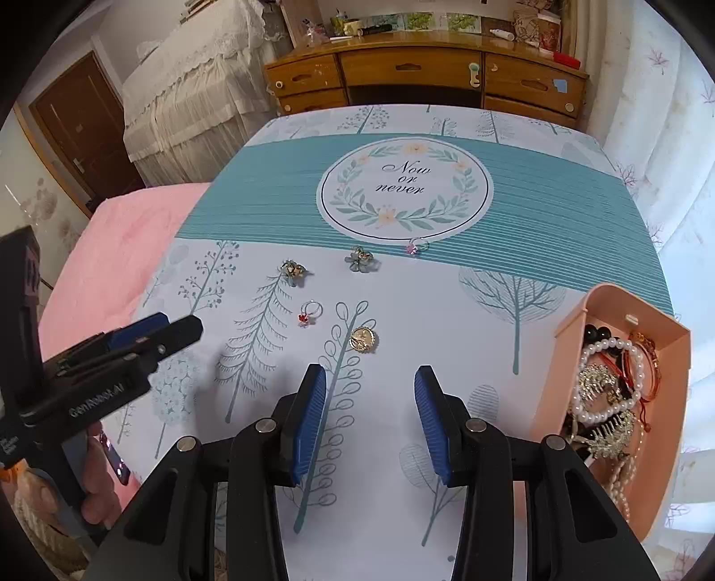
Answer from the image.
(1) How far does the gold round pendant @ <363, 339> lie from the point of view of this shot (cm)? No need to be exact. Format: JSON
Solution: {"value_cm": 20}
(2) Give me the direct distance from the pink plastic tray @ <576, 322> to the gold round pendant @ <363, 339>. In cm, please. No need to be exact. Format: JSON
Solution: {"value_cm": 15}
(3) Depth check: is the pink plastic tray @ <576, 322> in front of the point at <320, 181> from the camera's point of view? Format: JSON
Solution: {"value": true}
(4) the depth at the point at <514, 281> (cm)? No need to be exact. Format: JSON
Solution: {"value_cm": 20}
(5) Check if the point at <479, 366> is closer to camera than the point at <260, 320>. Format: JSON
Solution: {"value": true}
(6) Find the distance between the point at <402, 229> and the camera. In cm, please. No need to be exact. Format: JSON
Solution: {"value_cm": 25}
